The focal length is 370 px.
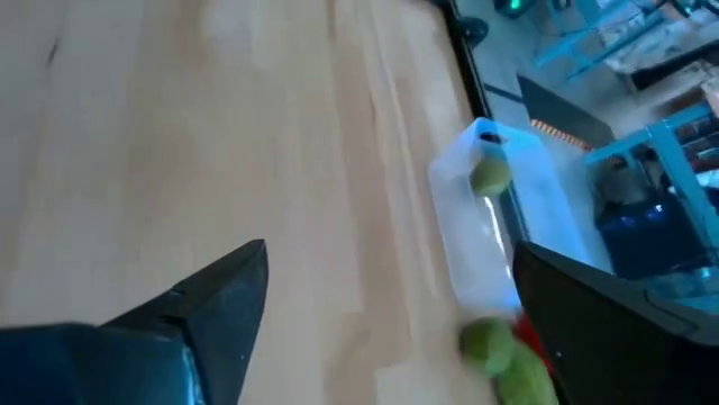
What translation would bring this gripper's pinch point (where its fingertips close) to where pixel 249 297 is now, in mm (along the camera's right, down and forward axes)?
(-37, 4, -22)

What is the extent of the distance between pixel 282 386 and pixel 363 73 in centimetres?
34.2

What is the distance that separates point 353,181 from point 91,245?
220 millimetres

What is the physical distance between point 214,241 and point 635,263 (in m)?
2.64

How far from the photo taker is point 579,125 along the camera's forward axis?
3028 mm

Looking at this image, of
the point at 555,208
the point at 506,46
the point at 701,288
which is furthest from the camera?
the point at 506,46

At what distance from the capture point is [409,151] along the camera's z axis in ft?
1.42

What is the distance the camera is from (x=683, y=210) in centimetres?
208.5

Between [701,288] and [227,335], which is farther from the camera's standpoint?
[701,288]

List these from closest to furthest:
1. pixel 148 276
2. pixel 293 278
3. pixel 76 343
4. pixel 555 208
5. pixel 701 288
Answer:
pixel 76 343
pixel 148 276
pixel 293 278
pixel 555 208
pixel 701 288

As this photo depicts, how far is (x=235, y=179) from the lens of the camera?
0.30 m

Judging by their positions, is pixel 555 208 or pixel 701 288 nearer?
pixel 555 208

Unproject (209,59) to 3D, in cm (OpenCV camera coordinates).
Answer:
(-13.5, -13.0, 32.8)

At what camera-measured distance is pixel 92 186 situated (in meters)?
0.24

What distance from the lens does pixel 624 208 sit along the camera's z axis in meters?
2.35

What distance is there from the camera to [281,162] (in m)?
0.33

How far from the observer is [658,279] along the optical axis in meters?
2.07

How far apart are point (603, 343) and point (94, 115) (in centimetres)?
31.5

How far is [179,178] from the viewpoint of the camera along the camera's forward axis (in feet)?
0.90

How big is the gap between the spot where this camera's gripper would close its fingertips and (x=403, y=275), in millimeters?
259

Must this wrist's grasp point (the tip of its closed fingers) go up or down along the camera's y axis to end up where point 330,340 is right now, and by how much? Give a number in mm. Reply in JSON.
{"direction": "down", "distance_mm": 93}

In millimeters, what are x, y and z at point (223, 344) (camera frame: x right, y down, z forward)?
(-28, 29, 73)

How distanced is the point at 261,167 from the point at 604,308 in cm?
28.3

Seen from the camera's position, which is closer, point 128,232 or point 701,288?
point 128,232

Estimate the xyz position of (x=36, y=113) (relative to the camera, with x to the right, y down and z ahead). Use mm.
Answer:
(-214, -59, 239)

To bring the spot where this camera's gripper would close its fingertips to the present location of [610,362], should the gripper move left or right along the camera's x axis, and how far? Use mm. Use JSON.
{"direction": "right", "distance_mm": 39}

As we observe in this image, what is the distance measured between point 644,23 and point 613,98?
1134mm
